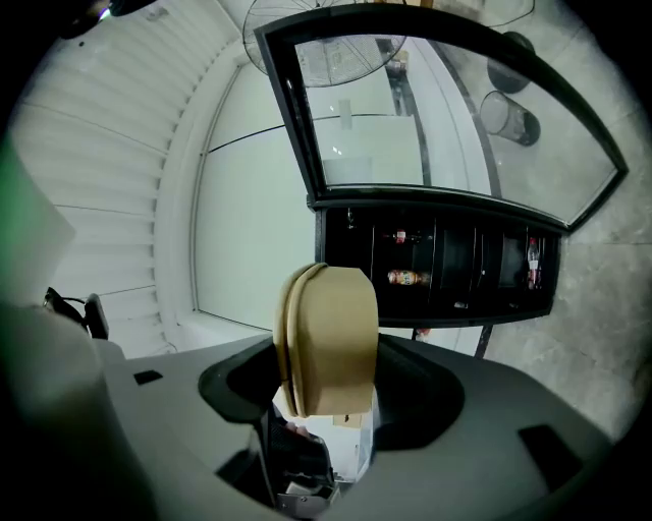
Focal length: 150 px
How far does the camera sit from the spot at pixel <233, 190>?
Roughly 1277 millimetres from the viewpoint.
In this photo, does the orange-labelled bottle at pixel <408, 277> lie less than 1000 millimetres from the point the shot was taken from?
Yes
Tell me the distance from the camera to the spot at pixel <279, 173>.
1164 millimetres.
Using depth, how far is the orange-labelled bottle at pixel <408, 277> from the spot at pixel <258, 123>?
Roughly 1921 millimetres in a straight line.
Is the spot at pixel <258, 123> farther from the camera than the spot at pixel <201, 289>?
No
Out of the spot at pixel <355, 356> and the spot at pixel <414, 183>, which is closer in?
The spot at pixel <355, 356> is closest.
If I'm looking through this camera, how far away is the spot at pixel <249, 269>?
1268 millimetres from the camera.
